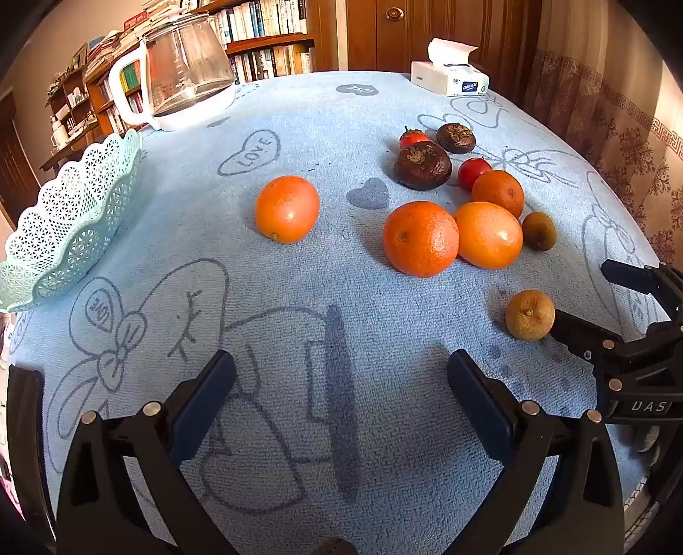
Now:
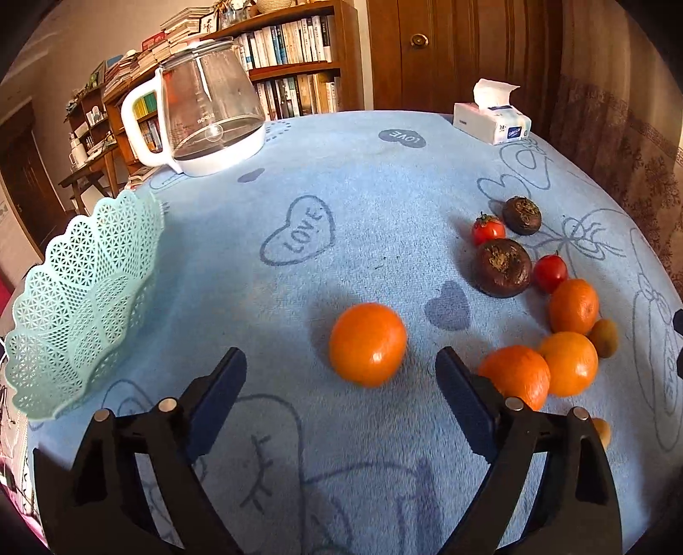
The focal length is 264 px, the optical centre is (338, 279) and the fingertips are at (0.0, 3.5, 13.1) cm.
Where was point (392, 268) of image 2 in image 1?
[323, 170]
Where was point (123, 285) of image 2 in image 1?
[103, 210]
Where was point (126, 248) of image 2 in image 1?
[109, 183]
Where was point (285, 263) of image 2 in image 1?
[236, 173]
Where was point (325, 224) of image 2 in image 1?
[273, 147]
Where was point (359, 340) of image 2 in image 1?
[277, 203]
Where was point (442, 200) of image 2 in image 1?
[380, 128]
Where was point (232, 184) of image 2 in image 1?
[202, 130]
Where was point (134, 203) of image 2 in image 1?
[118, 144]
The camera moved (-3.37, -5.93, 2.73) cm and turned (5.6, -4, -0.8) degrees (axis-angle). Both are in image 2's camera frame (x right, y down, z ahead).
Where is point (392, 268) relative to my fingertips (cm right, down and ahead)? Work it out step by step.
Match in image 1: (323, 170)
Lens distortion: too large to triangulate
Depth ≈ 17.6 cm
Right of the camera = (x - centre x) * depth / focal length = (392 - 338) * 17.6 / 264 = 3.6 cm
Down from the camera = (y - centre y) * depth / focal length = (268 - 279) * 17.6 / 264 = -0.7 cm
Offset = (right, down, depth) - fingertips = (3.6, -0.7, 17.6) - (0.0, 3.5, 13.1) = (3.6, -4.2, 4.5) cm
Would the fingertips close on that exact spot? no
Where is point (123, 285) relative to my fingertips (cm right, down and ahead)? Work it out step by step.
Match in image 1: (103, 210)
Lens distortion: too large to triangulate
Depth ≈ 17.6 cm
Right of the camera ≈ -19.1 cm
Down from the camera ≈ 0.6 cm
Offset = (right, down, depth) - fingertips = (-19.1, 0.6, 17.6) - (0.0, 3.5, 13.1) = (-19.1, -2.9, 4.5) cm
Would the fingertips close on that exact spot? no
